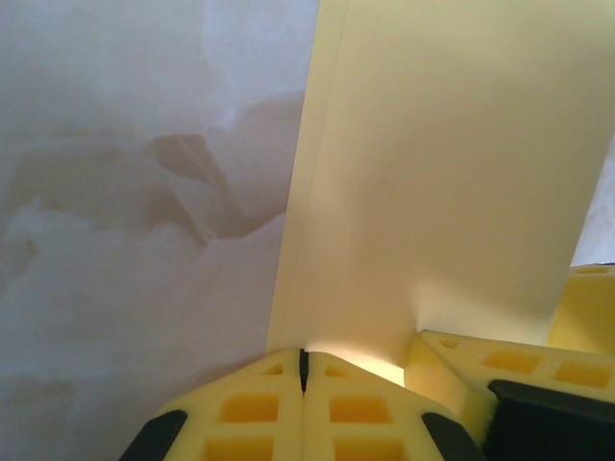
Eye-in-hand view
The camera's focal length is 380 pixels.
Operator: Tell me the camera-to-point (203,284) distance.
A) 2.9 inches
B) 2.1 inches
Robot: A) 2.9 inches
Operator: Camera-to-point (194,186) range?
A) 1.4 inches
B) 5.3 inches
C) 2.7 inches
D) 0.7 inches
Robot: C) 2.7 inches
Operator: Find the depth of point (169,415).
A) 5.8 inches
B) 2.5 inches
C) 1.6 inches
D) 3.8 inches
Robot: B) 2.5 inches
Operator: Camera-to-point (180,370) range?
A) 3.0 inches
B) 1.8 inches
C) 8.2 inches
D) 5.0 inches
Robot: A) 3.0 inches
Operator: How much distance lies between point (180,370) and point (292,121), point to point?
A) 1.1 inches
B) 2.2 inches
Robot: B) 2.2 inches
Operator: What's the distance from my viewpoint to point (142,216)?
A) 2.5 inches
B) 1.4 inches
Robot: A) 2.5 inches
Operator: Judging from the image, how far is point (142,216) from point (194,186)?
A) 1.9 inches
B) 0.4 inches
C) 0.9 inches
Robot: B) 0.4 inches
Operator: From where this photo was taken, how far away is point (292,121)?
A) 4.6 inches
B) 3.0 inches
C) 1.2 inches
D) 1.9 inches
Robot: B) 3.0 inches
